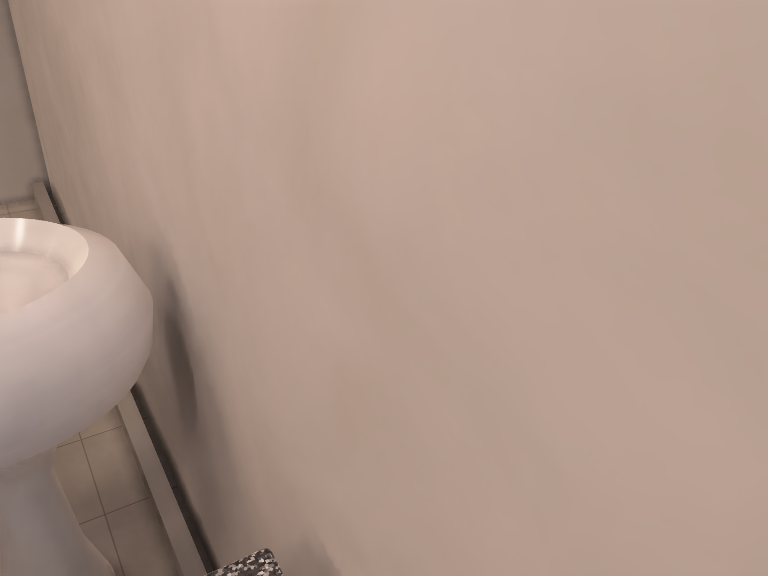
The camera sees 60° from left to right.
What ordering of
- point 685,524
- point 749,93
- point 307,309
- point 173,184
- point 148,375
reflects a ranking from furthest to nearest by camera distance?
1. point 148,375
2. point 173,184
3. point 307,309
4. point 685,524
5. point 749,93

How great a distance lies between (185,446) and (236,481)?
1.504ft

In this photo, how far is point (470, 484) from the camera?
1.609 ft

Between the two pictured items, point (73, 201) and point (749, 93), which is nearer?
point (749, 93)

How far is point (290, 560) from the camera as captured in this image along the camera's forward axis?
1004 mm

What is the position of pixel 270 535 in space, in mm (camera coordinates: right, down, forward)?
(-185, 402, 1075)

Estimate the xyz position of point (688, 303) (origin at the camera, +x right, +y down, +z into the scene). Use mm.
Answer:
(134, 7, 291)

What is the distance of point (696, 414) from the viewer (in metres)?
0.302

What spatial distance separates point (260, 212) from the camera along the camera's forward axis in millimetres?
734

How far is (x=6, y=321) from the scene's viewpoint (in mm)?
960

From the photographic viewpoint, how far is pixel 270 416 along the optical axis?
90.2 centimetres

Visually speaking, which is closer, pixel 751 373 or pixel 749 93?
pixel 749 93

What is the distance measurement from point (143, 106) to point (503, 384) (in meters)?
0.894

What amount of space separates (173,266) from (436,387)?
82.9 centimetres

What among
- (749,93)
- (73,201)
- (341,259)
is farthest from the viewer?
(73,201)

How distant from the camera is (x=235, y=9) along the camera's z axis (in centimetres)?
65.1

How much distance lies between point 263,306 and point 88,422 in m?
0.506

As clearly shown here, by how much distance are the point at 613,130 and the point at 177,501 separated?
1842mm

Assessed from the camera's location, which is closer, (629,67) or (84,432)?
(629,67)

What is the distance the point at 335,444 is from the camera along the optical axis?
0.713 m

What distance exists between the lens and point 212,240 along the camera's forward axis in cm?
93.3

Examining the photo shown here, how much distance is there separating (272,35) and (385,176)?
0.206m

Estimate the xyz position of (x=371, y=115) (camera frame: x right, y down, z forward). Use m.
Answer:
(-0.009, -0.125, 0.481)
